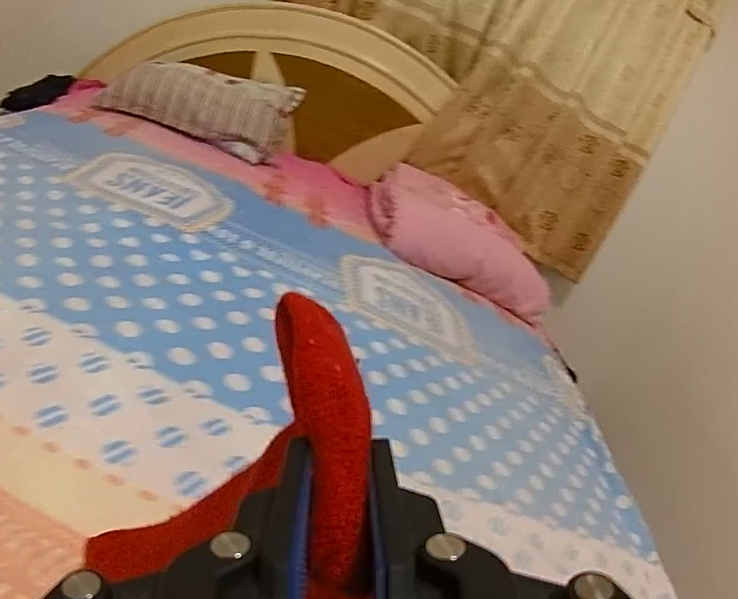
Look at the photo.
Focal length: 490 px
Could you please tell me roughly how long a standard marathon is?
About 42.2 kilometres

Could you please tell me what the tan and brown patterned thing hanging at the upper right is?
A curtain

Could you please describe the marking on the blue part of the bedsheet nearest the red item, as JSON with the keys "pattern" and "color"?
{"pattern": "dots", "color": "white"}

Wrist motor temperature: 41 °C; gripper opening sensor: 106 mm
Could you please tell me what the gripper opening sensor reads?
The gripper opening sensor reads 106 mm.

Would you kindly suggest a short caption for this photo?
Gripper holding red fabric over a bed

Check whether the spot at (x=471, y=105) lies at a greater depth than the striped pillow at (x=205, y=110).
yes

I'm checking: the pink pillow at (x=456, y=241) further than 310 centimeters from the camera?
no

